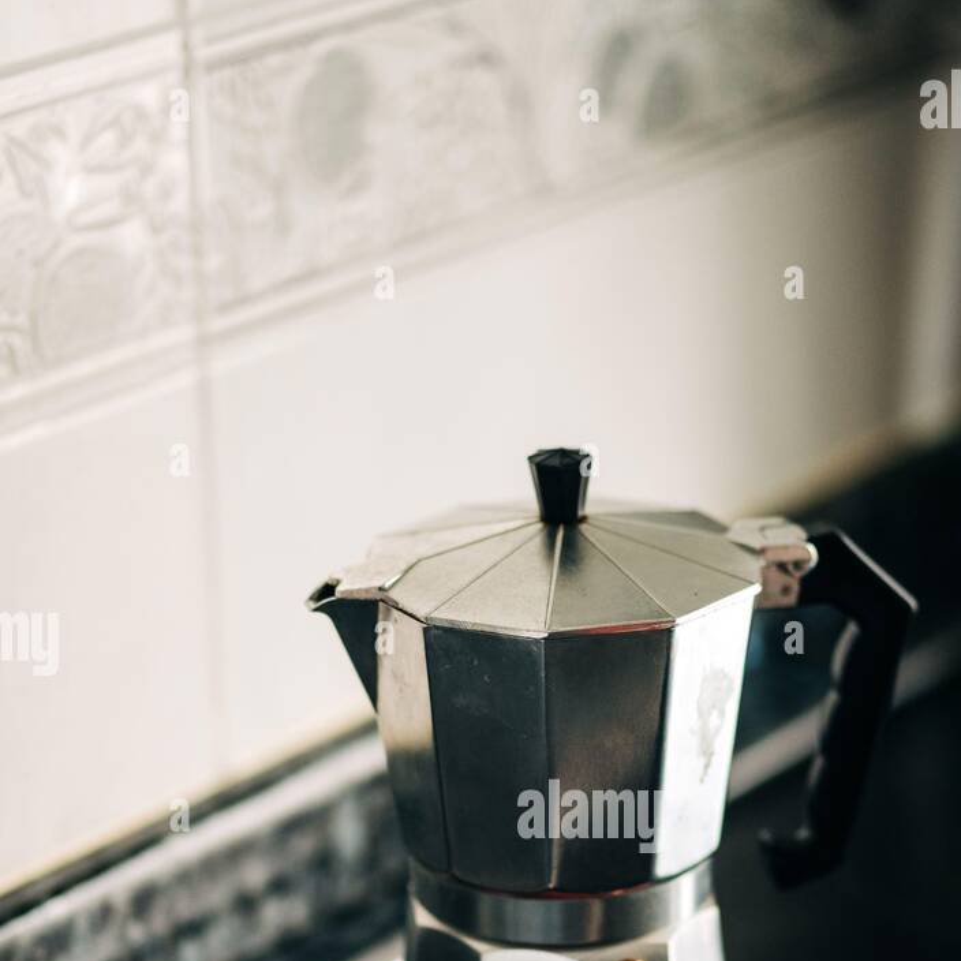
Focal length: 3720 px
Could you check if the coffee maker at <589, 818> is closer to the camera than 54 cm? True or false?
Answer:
false
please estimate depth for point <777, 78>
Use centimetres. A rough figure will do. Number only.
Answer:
137
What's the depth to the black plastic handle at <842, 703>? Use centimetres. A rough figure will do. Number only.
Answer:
111
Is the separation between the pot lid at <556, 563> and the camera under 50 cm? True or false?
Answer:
false
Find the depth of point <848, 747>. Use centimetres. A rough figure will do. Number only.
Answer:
111
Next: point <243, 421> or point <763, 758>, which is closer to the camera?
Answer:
point <243, 421>
